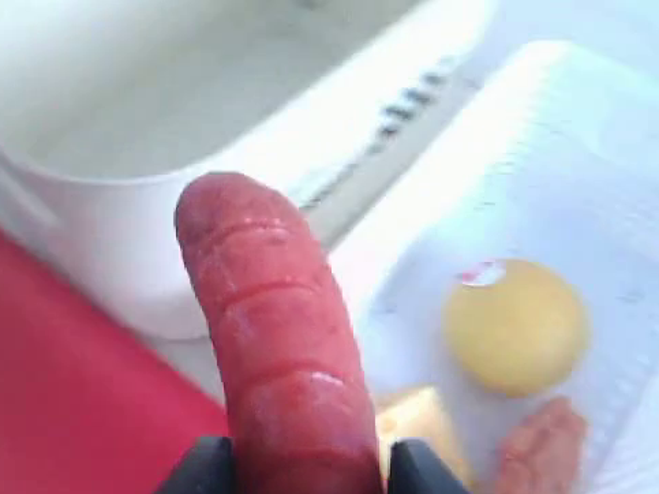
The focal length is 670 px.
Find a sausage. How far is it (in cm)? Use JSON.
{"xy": [289, 451], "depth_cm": 9.9}
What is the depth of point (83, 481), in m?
0.293
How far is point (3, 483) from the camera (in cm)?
29.4
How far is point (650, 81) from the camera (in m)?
0.287
